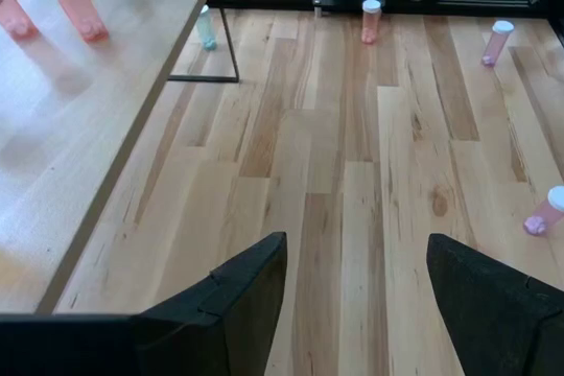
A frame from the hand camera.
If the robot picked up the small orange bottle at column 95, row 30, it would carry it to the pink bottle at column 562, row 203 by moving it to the right in the frame.
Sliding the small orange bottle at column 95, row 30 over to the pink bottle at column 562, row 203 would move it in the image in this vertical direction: down.
